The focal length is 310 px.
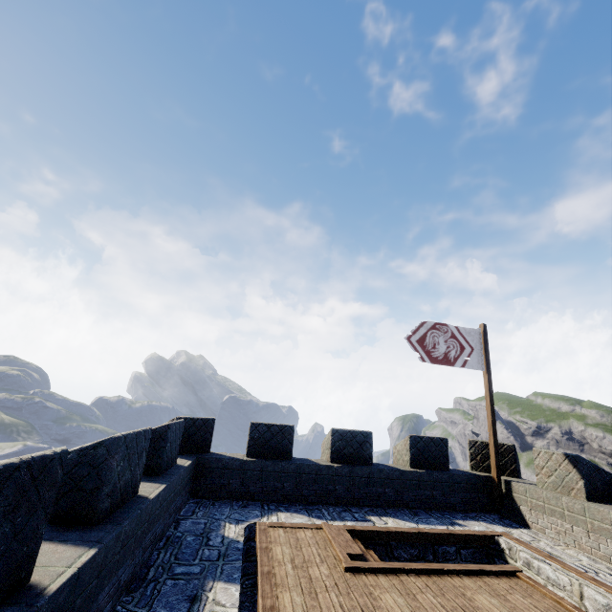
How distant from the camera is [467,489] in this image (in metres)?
9.32

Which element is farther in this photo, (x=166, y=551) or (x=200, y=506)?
(x=200, y=506)

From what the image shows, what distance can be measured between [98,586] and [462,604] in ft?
15.9

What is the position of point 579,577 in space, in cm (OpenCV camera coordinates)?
(507, 501, 566)

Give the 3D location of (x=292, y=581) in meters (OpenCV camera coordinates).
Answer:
(-0.21, 4.22, 4.68)

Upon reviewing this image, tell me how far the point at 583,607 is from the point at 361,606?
440cm

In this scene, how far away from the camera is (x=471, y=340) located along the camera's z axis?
10.3 metres

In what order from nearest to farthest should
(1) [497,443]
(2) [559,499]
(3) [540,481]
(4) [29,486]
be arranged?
(4) [29,486] → (2) [559,499] → (3) [540,481] → (1) [497,443]

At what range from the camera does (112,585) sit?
3.53 meters

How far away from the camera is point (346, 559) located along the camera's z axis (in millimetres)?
5352

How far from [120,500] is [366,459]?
23.4 feet

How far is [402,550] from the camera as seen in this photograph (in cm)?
725

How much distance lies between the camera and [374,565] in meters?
5.22

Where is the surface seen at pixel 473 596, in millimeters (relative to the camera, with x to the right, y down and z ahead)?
(2594, 4487, 4730)

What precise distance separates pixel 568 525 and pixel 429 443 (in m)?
3.51

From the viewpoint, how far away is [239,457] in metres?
8.77

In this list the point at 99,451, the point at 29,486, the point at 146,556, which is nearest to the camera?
the point at 29,486

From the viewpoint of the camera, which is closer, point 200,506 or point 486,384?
point 200,506

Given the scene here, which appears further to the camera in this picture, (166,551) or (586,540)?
(586,540)

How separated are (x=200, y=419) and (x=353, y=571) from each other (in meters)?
5.59

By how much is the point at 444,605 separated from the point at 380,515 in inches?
152

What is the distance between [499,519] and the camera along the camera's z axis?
8680 millimetres

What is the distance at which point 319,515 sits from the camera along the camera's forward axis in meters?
7.68
